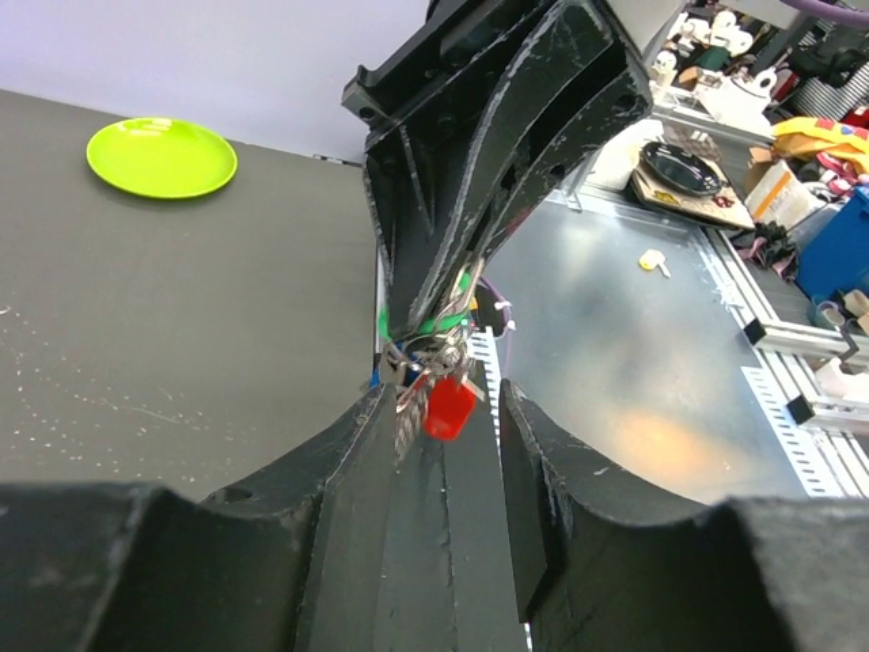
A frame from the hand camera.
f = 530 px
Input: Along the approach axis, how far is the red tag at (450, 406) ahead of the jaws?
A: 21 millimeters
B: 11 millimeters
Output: A
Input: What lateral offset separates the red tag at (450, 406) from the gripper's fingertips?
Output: 2 millimeters to the right
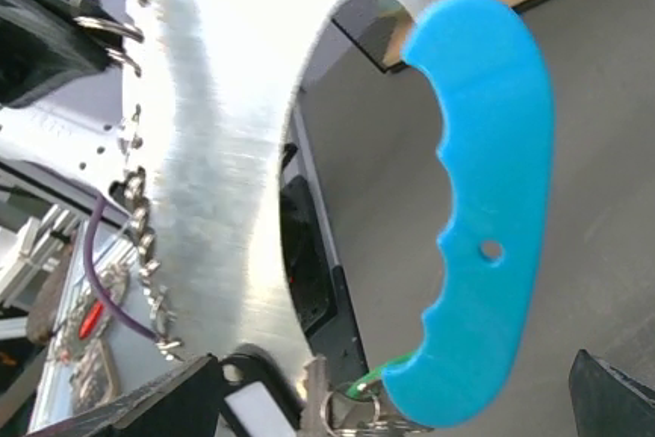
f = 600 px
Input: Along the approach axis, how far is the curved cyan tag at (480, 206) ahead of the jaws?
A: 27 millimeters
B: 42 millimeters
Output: A
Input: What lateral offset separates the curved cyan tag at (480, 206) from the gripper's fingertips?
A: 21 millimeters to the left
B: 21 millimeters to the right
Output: B
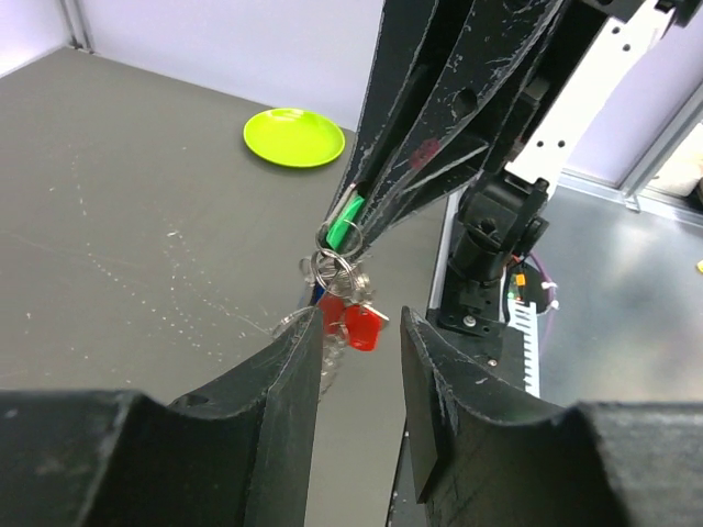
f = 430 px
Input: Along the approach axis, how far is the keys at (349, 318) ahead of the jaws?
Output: 12 millimeters
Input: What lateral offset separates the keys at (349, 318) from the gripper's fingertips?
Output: 4 millimeters to the left
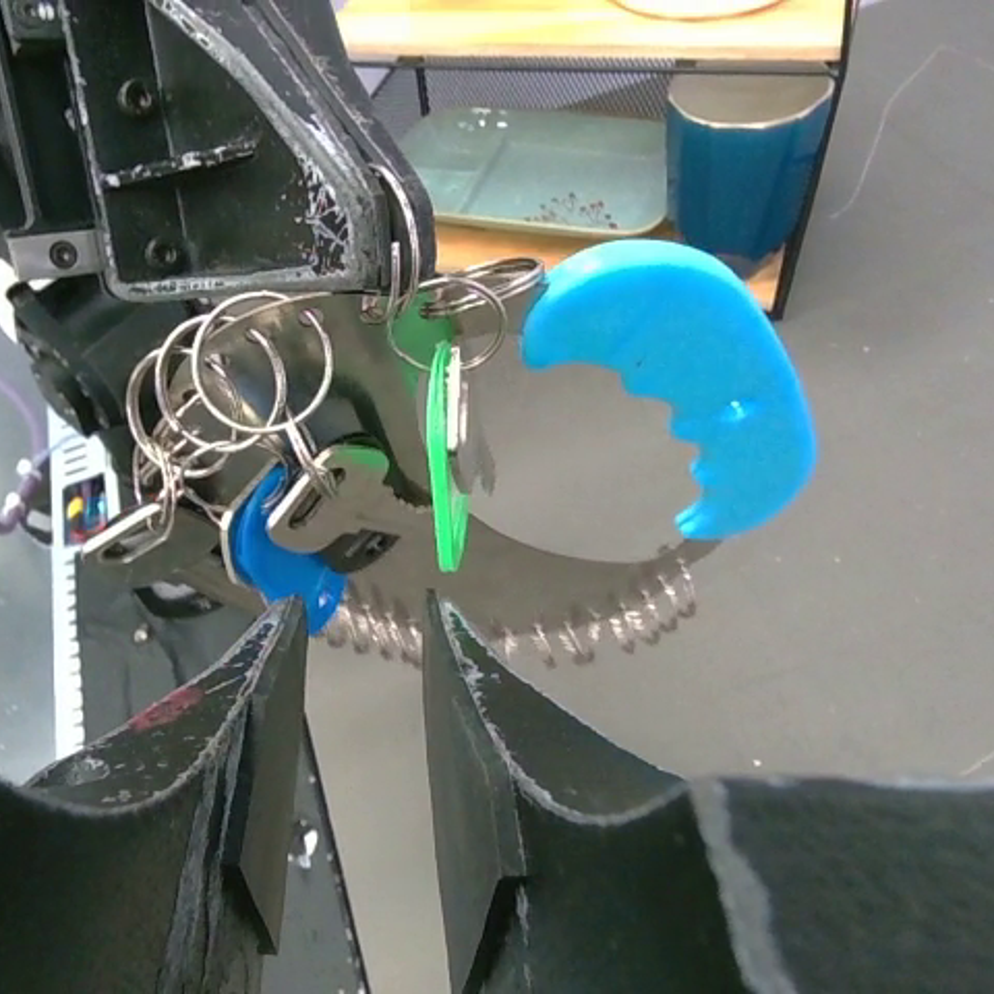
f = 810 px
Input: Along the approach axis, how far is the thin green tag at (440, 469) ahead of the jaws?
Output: 8 millimeters
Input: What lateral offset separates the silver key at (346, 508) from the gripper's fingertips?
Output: 3 millimeters to the left
